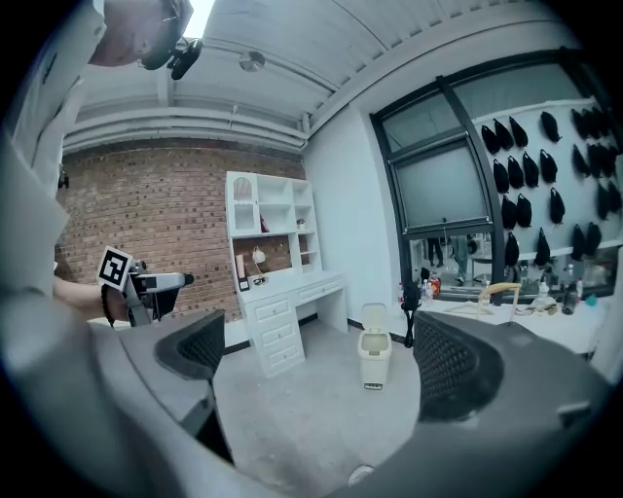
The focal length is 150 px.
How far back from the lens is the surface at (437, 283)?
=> Roughly 3.9 feet
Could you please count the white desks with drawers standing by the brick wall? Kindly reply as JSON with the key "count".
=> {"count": 1}
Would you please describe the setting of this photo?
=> An indoor room with a brick wall
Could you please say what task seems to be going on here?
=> Possibly putting something in the bin
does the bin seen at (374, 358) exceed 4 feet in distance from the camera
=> No
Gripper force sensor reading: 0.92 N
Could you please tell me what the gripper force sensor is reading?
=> 0.92 N
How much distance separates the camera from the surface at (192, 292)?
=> Roughly 3.9 feet
